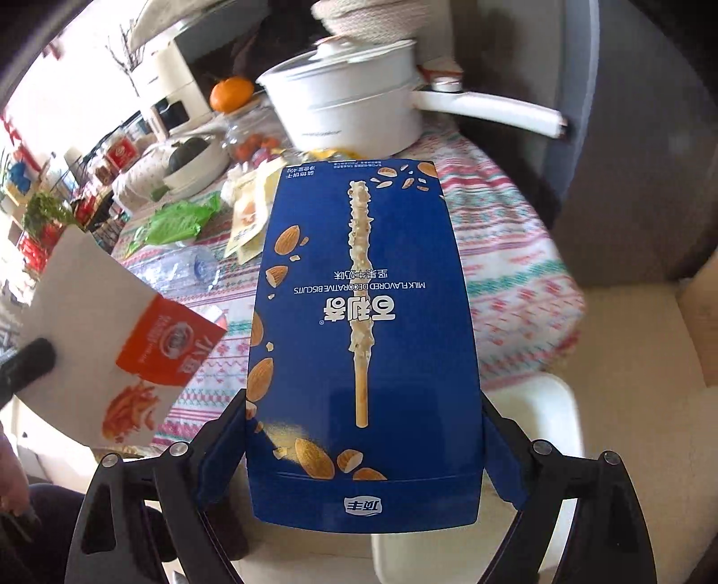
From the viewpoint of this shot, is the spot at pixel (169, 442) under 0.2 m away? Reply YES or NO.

NO

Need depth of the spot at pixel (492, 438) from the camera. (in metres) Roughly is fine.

Somewhere near 0.08 m.

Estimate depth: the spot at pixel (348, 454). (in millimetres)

The depth is 85 mm.

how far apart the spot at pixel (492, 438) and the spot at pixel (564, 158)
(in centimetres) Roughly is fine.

approx 39 cm

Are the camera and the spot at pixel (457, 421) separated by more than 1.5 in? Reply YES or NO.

YES

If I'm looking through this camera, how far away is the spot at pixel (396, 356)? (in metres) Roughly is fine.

Its depth is about 0.10 m.

